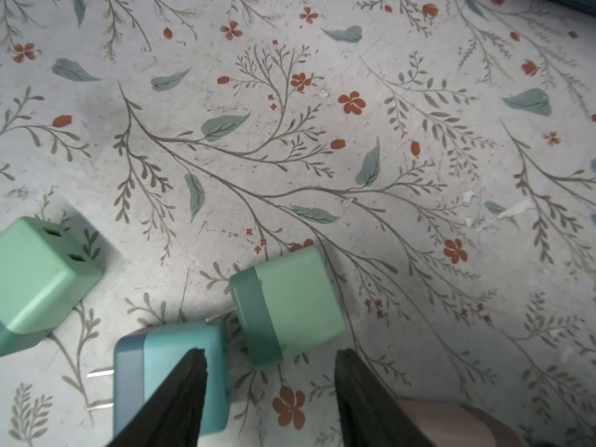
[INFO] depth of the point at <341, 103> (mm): 165
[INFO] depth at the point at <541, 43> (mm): 193
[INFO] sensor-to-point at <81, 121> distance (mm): 140
